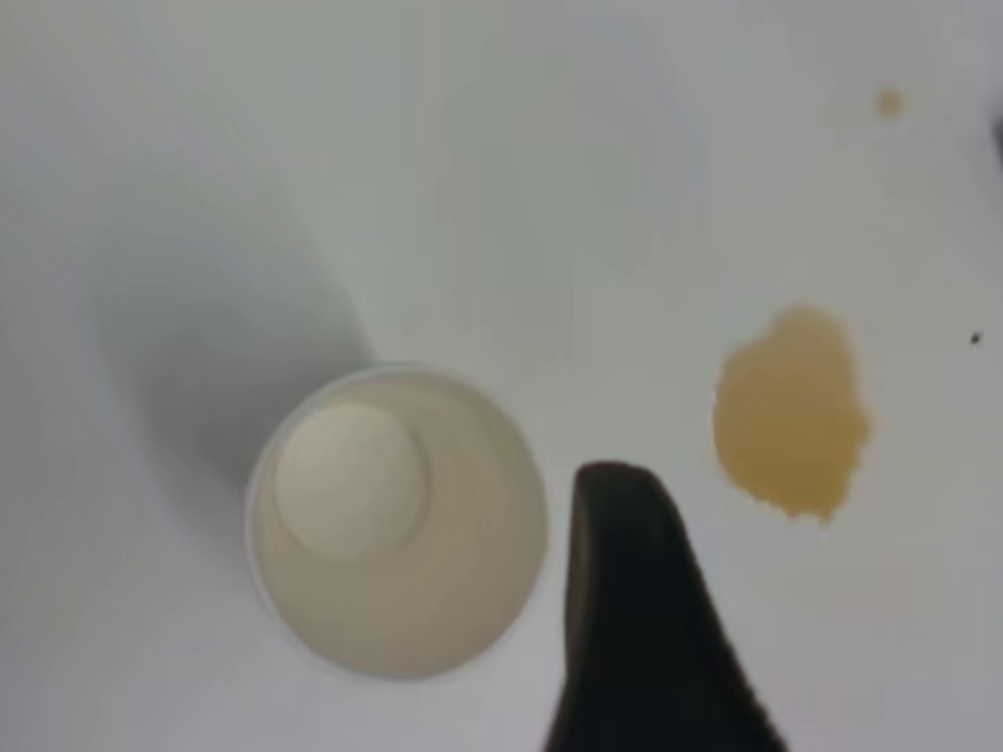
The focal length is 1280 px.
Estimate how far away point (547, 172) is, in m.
0.487
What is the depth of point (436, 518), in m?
0.475
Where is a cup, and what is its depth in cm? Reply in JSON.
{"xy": [396, 505], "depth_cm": 47.4}
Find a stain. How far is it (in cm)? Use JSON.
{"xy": [792, 426], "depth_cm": 49.8}
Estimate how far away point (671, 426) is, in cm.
49.1
